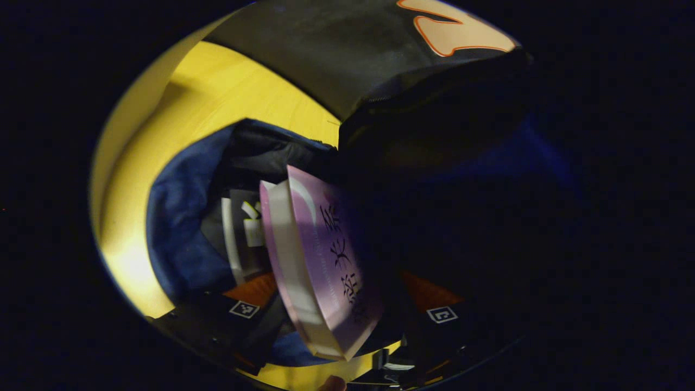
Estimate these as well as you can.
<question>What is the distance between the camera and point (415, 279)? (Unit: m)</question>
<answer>approximately 0.114 metres</answer>
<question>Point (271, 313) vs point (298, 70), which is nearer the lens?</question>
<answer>point (271, 313)</answer>
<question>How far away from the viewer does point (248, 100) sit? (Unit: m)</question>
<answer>approximately 0.202 metres</answer>
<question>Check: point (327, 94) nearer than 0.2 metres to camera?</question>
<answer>no</answer>
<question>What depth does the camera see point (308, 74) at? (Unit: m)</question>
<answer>approximately 0.296 metres</answer>
